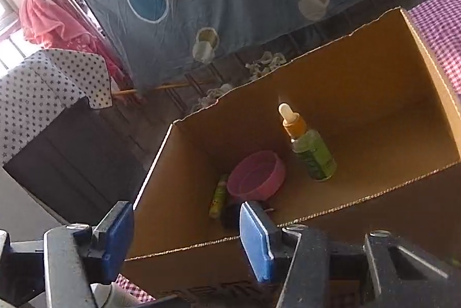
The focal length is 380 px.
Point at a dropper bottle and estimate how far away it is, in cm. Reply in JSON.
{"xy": [308, 144], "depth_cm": 34.9}
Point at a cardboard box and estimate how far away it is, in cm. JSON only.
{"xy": [394, 123], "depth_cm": 35.2}
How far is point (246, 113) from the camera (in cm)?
41.9
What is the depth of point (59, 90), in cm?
127.8
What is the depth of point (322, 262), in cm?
7.8
